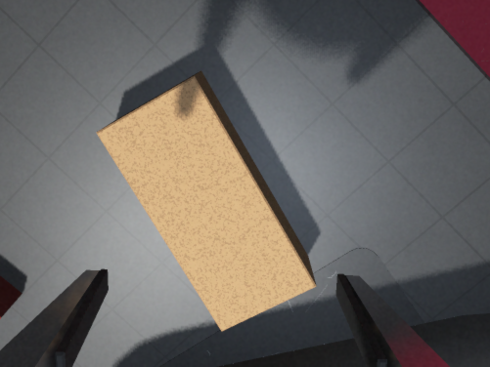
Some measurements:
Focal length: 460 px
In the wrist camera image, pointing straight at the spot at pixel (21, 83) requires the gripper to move up.
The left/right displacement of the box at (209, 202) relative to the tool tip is 0.6 centimetres to the left.
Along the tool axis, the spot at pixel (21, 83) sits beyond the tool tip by 11.7 centimetres.
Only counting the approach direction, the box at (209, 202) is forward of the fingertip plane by 8.0 centimetres.
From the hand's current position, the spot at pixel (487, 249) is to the right.
